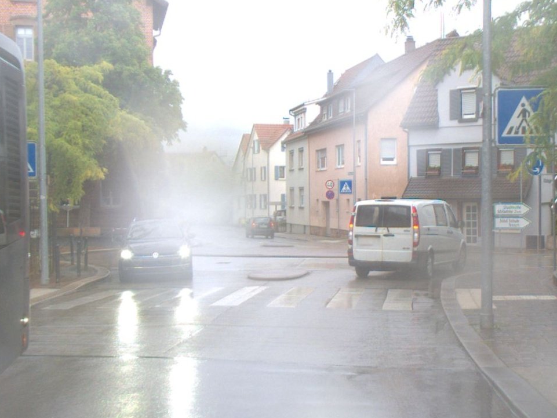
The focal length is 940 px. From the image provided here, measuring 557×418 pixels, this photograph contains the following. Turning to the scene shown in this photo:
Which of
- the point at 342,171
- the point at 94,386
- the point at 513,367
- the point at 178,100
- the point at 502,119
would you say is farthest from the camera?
the point at 342,171

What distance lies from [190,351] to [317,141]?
54.8m

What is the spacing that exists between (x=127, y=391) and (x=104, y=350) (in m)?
3.00

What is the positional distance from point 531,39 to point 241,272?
1119 cm

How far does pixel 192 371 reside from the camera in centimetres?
949

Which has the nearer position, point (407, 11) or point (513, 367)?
point (513, 367)

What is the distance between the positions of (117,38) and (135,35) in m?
1.14

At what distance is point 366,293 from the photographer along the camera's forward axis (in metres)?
18.4

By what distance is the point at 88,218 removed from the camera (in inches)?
1781

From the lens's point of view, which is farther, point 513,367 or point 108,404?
point 513,367

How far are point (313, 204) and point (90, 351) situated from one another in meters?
55.7

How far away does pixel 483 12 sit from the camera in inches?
513

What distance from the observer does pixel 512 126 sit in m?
13.0

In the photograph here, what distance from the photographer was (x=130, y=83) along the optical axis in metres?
42.5

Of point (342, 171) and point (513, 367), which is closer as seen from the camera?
point (513, 367)

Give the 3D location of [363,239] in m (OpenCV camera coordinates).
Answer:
(2.01, 0.67, 22.00)

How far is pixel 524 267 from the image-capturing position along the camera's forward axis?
131ft

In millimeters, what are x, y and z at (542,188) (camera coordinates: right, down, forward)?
(11813, -897, 41523)

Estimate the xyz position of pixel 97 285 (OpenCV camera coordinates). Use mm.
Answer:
(-4246, 1711, 22086)

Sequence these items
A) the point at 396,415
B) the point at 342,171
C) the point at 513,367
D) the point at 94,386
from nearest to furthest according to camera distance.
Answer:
the point at 396,415 → the point at 94,386 → the point at 513,367 → the point at 342,171

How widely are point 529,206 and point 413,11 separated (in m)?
26.7

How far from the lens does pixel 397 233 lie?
71.5ft

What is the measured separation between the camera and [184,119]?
46856 mm
